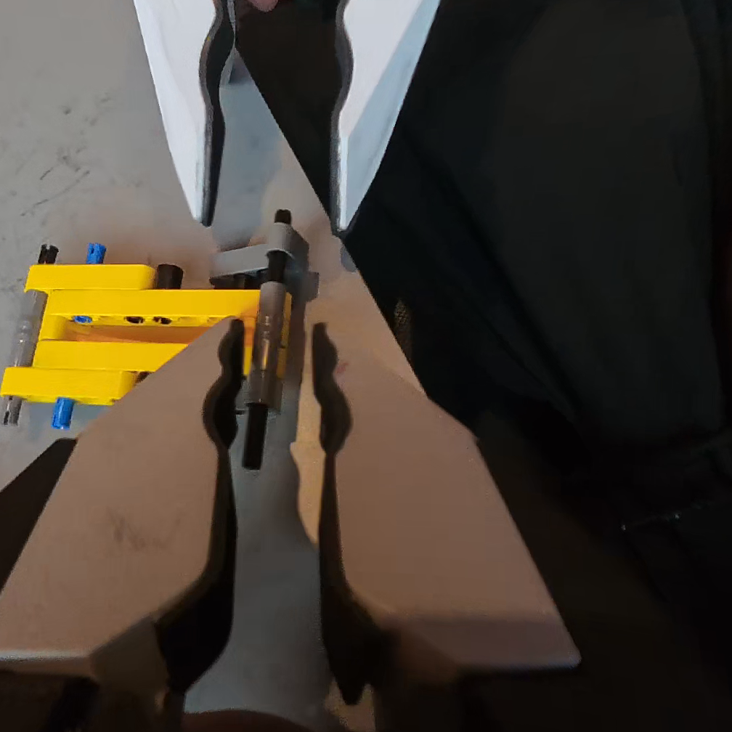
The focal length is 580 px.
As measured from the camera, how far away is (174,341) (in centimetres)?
15.2

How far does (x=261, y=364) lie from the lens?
141 mm

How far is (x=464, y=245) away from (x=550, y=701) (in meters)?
0.260

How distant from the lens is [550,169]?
28.3 centimetres

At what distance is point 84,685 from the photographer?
57 millimetres

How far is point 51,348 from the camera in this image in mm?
149

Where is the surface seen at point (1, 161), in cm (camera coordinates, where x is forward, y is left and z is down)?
(19.0, 12.9, -7.2)

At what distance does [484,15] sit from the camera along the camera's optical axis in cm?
30.4

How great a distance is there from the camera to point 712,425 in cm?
26.2

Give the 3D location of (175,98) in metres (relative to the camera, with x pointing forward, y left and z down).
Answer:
(0.146, 0.050, -0.069)

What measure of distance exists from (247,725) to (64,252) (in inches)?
5.80

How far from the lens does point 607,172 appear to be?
0.279m
